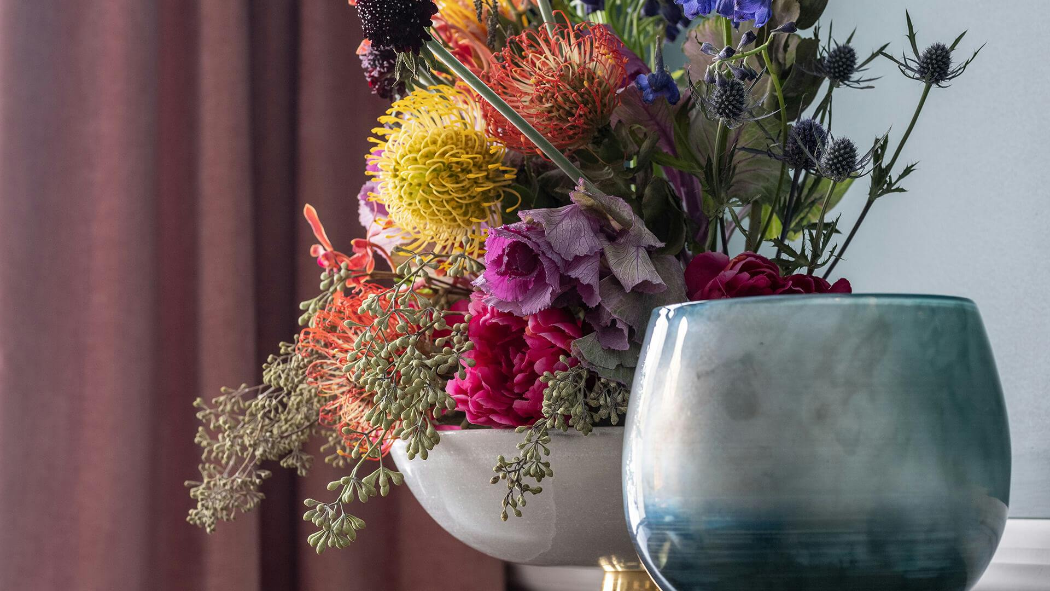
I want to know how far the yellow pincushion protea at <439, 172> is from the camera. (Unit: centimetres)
Around 67.8 cm.
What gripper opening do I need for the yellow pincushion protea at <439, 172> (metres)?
0.085 m wide.
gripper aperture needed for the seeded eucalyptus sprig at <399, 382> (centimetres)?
About 6.1 cm.
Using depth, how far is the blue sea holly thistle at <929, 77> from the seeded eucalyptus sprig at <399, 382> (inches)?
It comes to 12.9 in.
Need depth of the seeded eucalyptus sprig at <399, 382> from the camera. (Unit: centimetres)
Estimated at 61.1 cm.
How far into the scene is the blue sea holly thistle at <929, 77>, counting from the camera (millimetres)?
Close to 613 mm.
